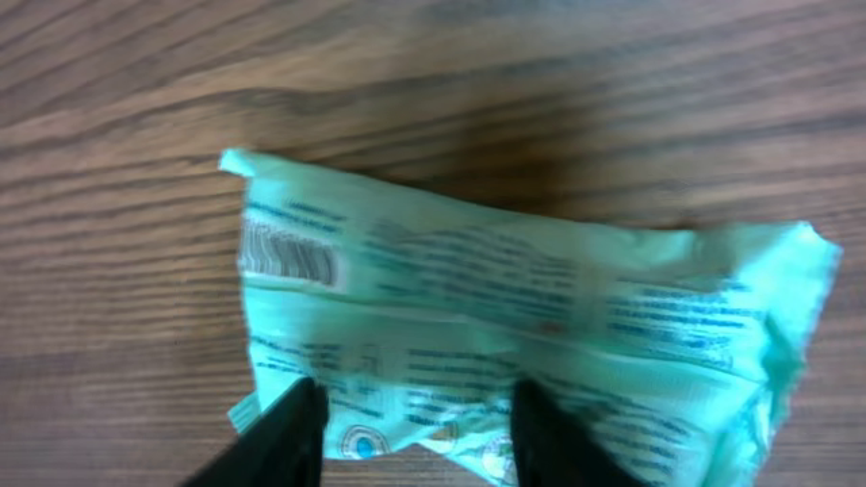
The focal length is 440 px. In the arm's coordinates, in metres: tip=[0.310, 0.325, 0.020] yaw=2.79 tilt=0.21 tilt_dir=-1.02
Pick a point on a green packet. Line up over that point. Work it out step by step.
Green packet: at (428, 296)
Where the gripper would land: (433, 381)
Error right in the image ≈ -0.003 m
Error up in the image ≈ 0.017 m
Image right, in the arm's axes = (cos(yaw), sin(yaw)) = (cos(2.79), sin(2.79)) = (-0.939, 0.344)
Image up, in the arm's axes = (-sin(yaw), cos(yaw)) = (-0.344, -0.939)
Move = error right · image right + error up · image up = -0.003 · (-0.939, 0.344) + 0.017 · (-0.344, -0.939) = (-0.003, -0.017) m
Goal = tip + move = (0.310, 0.325) + (-0.003, -0.017) = (0.307, 0.308) m
Length of the move = √((-0.003)² + (-0.017)²) = 0.017 m
Lined up before the move (within 0.02 m)? 0.017 < 0.02, so yes
